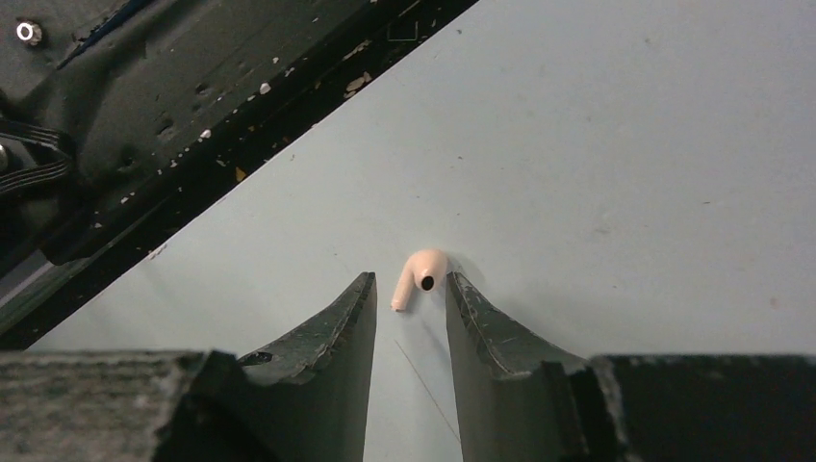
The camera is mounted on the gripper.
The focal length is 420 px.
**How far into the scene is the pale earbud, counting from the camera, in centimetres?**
About 16.4 cm.

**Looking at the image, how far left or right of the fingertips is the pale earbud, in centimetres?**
0.5 cm right.

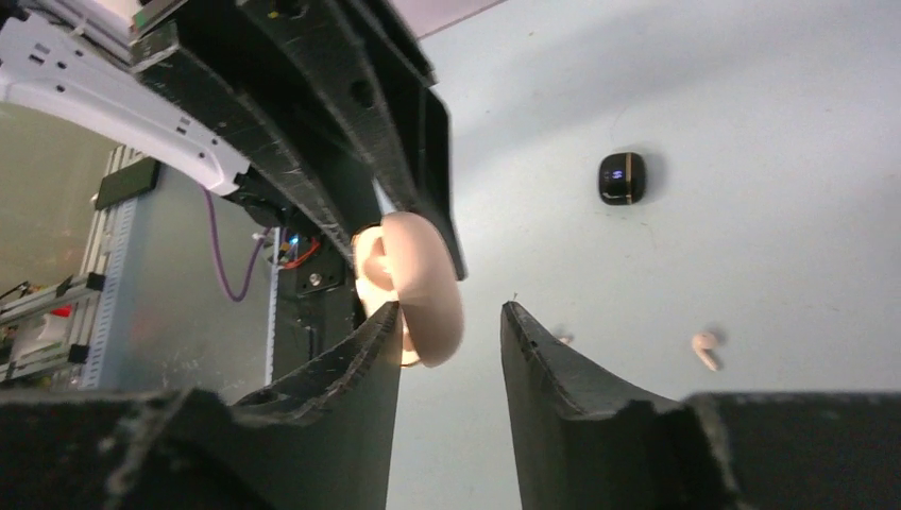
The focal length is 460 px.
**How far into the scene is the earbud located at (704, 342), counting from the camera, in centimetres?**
About 37.3 cm.

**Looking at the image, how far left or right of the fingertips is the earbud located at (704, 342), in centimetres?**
20.6 cm right.

